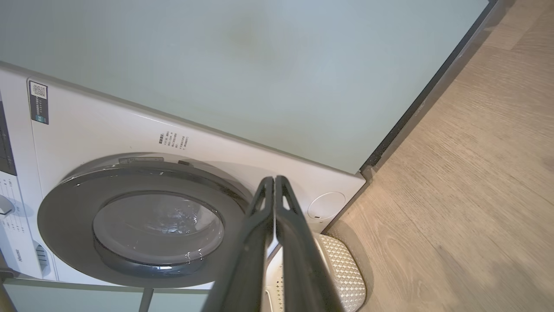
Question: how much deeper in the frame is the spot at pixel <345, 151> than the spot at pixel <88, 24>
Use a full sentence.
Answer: The spot at pixel <345, 151> is farther from the camera than the spot at pixel <88, 24> by 22.5cm.

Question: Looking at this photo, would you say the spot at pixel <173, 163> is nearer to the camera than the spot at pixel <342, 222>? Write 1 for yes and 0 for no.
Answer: 1

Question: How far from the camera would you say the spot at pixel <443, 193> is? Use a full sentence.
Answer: The camera is separated from the spot at pixel <443, 193> by 42.1cm.

